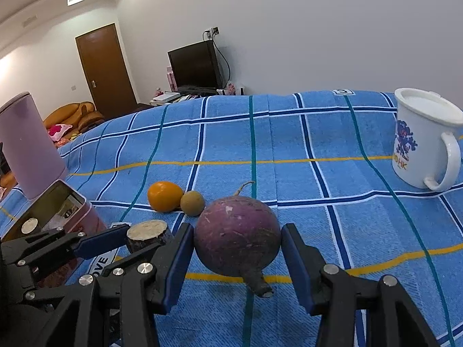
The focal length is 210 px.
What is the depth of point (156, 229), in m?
0.159
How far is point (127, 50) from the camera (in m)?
3.178
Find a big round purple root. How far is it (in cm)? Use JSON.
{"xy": [237, 234], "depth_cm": 10.0}
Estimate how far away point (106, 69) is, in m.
3.220
